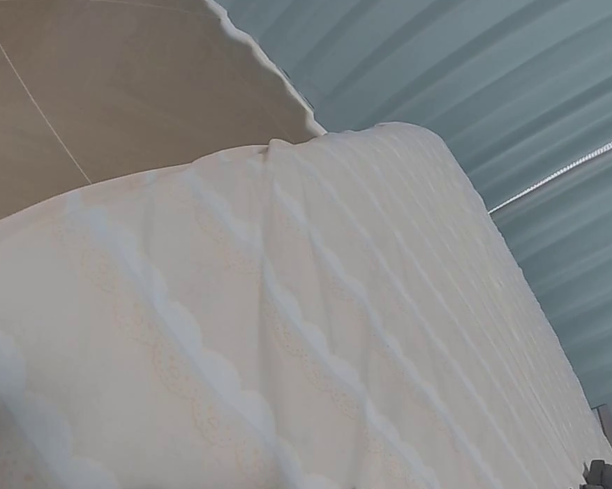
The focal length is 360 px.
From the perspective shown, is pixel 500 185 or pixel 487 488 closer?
pixel 487 488

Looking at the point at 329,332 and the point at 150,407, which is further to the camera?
the point at 329,332

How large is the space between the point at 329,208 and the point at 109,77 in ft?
2.815

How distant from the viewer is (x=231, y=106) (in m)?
1.224

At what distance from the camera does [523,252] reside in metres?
1.313

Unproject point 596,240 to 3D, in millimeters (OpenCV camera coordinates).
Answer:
(1125, -77, 1156)

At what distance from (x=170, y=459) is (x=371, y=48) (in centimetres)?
154.7

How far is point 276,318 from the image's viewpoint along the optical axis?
218 millimetres

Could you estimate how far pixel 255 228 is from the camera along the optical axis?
0.832 ft

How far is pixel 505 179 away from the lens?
49.51 inches

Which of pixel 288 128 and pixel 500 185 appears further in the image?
pixel 288 128

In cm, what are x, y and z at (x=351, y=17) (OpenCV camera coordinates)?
(13.9, -91.4, 137.8)

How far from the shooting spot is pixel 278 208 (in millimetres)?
287

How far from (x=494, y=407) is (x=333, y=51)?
1.483 metres

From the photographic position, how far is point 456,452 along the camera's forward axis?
263mm

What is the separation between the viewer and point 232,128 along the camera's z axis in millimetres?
1156

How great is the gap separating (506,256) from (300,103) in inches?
43.73

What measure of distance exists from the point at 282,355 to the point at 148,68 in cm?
109.7

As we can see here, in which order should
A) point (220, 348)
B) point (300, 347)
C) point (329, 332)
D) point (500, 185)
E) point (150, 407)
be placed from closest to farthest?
point (150, 407), point (220, 348), point (300, 347), point (329, 332), point (500, 185)

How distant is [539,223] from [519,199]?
0.413ft

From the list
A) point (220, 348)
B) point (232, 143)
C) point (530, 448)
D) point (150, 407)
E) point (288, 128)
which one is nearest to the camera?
point (150, 407)

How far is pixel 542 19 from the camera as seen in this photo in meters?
1.035

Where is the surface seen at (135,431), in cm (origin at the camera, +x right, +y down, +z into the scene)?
(-7.2, 6.9, 12.9)
